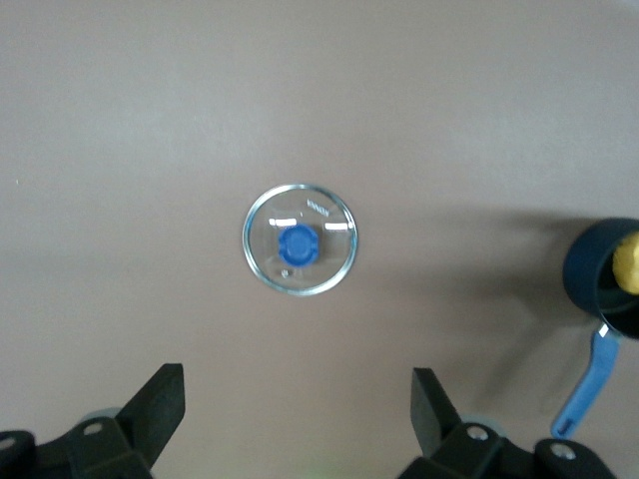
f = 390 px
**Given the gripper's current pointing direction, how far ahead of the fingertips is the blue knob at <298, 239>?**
roughly 0.375 metres

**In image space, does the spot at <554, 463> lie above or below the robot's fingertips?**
below

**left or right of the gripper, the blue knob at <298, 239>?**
left

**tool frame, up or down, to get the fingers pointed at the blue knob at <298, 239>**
up

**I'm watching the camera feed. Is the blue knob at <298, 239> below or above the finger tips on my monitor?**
above

